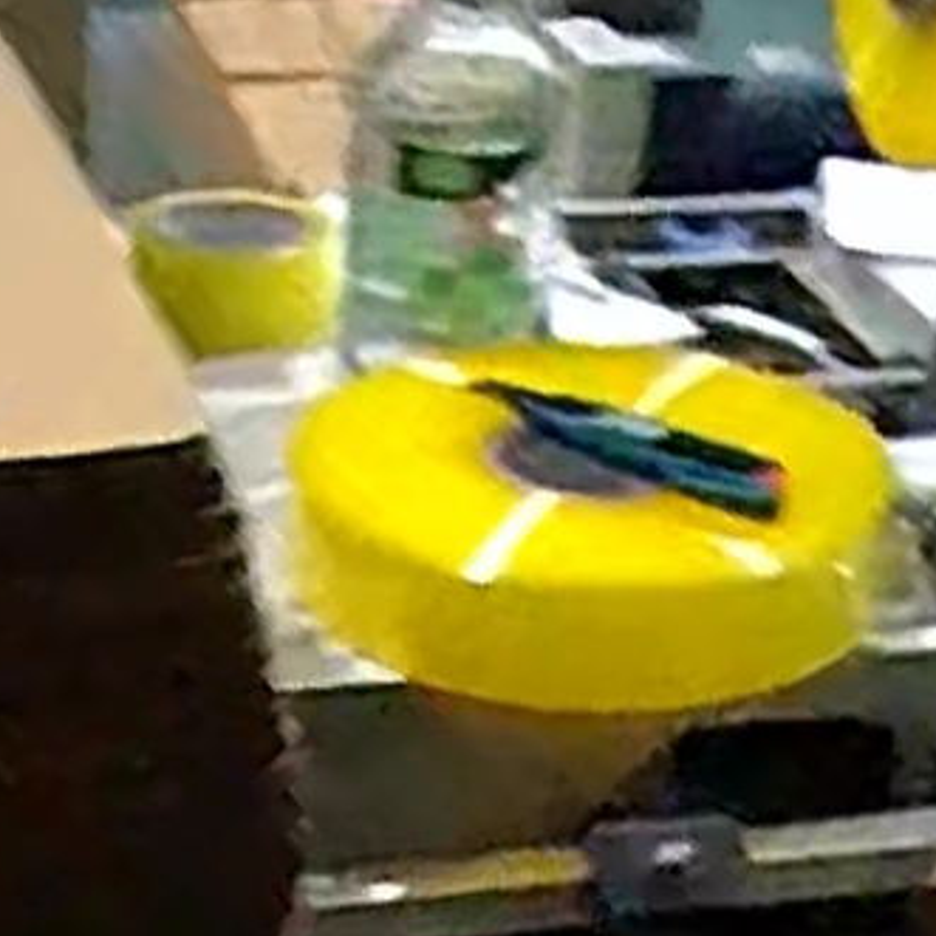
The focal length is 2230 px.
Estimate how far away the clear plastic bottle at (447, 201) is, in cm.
98.1
